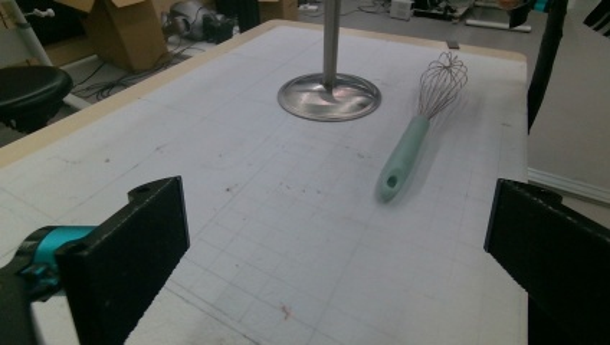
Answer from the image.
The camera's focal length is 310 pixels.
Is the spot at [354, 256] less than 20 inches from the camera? Yes.
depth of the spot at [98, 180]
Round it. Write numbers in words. Thirteen inches.
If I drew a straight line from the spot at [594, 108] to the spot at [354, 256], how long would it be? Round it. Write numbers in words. Seventy-eight inches.
